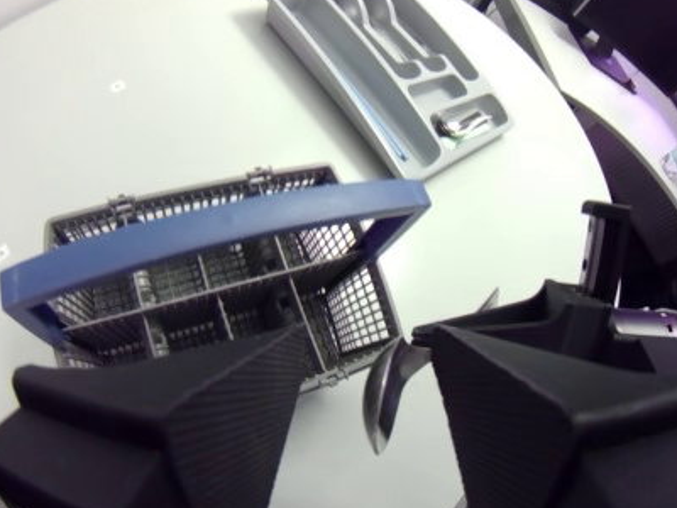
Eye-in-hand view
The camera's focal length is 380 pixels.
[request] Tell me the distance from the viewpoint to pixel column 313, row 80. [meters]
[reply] 0.475 m.
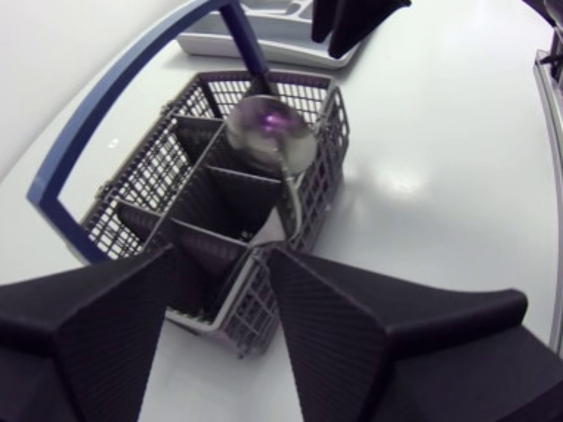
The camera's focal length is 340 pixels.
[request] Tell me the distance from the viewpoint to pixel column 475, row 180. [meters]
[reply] 0.314 m.
